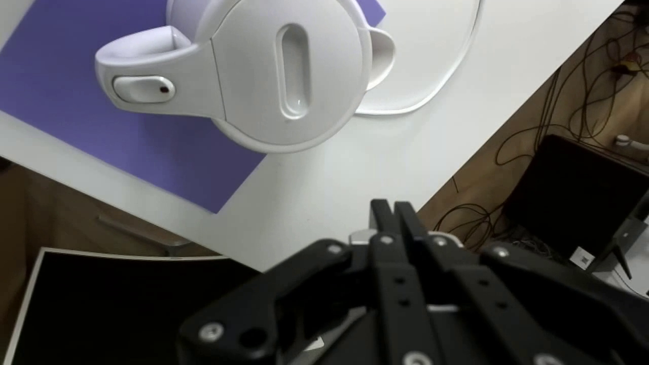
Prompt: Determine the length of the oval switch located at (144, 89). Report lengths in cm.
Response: 3.9 cm

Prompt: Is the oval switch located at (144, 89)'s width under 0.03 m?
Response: yes

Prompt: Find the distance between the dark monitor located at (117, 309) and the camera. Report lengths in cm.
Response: 103.0 cm

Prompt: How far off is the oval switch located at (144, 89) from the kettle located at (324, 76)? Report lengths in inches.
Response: 4.4 in

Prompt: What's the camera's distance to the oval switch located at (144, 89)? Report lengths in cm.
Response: 22.5 cm

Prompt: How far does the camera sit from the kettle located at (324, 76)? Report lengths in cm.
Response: 24.9 cm

